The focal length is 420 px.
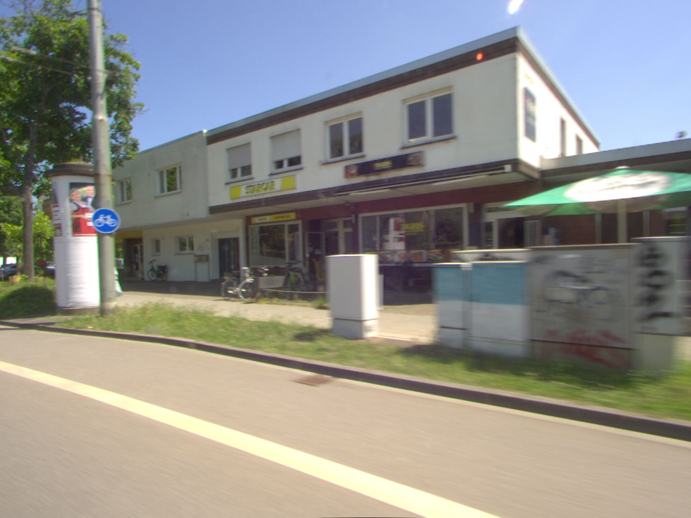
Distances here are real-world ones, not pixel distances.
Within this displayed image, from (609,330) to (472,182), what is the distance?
8.84 meters

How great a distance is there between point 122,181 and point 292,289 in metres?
16.1

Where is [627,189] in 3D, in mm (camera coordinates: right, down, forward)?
(5337, -1268, 7775)

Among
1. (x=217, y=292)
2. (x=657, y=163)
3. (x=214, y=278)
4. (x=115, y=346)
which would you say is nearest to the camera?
(x=115, y=346)

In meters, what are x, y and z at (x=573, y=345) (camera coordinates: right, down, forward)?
(2.70, 0.98, 4.87)

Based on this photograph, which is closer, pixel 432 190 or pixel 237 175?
pixel 432 190

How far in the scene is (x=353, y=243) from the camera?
1704cm

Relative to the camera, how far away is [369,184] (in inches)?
546

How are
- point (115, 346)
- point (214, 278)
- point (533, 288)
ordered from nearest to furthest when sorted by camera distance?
point (533, 288)
point (115, 346)
point (214, 278)

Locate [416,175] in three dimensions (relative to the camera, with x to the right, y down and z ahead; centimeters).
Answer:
(217, -244, 1287)

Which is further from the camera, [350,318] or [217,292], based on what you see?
[217,292]

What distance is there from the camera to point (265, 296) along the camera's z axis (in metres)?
14.0

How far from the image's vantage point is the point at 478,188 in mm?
13735

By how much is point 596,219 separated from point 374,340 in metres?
9.41

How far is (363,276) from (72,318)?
7.94 m

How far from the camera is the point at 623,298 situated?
14.8 ft

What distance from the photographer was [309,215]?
18597 millimetres

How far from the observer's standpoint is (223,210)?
19.2 meters

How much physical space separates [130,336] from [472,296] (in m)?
7.33

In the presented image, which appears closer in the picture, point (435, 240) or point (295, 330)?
point (295, 330)

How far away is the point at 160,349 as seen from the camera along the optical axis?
7930 millimetres

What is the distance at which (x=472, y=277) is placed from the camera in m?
5.68

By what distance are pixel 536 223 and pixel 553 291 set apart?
8258 millimetres
